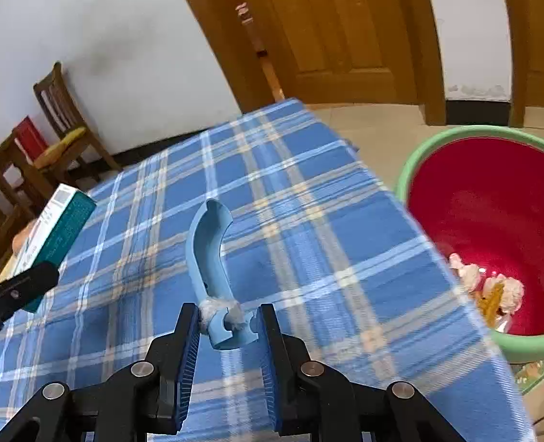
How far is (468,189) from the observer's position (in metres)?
0.307

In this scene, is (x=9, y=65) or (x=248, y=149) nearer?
(x=248, y=149)

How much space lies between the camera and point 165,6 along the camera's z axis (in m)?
1.029

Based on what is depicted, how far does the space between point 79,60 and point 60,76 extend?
0.151m

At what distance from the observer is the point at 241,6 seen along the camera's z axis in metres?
1.360

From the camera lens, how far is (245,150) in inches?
13.75

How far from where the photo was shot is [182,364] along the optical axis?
2.94 inches

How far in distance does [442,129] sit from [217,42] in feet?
3.492

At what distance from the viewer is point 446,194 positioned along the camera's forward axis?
0.309 meters

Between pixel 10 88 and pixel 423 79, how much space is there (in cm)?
264.1

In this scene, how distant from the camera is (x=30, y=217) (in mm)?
904

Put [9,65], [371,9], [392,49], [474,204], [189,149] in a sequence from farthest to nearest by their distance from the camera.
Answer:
[9,65]
[392,49]
[371,9]
[189,149]
[474,204]

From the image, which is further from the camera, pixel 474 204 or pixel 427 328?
pixel 474 204

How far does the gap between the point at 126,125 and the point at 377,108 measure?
1465 mm

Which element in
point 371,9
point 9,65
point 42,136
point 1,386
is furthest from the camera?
point 42,136

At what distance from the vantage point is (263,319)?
106 mm

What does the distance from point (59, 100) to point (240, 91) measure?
3.911ft

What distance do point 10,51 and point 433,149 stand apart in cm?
237.5

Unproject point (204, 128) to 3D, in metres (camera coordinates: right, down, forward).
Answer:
(-0.361, -0.515, 1.559)

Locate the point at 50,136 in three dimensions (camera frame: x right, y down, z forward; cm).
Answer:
(-163.2, -67.3, 172.5)

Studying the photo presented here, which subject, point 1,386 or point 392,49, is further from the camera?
point 392,49

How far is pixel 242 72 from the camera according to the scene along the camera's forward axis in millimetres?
1260

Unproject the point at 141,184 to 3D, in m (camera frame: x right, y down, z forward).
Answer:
(-0.177, -0.052, 0.378)
